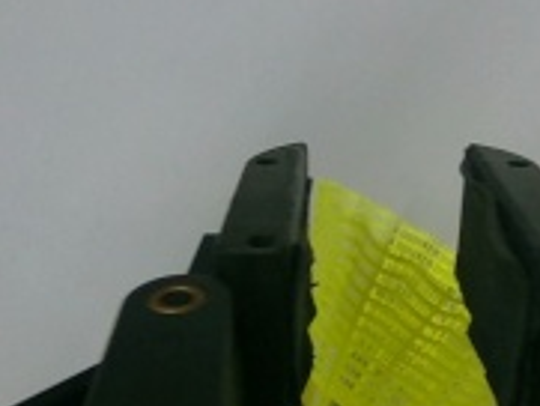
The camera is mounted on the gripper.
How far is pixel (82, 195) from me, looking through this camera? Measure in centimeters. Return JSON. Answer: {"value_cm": 20.2}
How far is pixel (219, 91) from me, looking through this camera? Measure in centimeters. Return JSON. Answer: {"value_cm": 20.1}
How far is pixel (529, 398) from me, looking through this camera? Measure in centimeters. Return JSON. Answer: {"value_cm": 8.2}
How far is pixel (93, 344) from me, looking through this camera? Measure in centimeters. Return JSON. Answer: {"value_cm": 18.6}
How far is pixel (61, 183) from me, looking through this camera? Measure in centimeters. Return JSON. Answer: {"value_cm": 20.5}
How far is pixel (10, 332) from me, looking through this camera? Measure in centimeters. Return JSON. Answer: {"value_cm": 19.4}
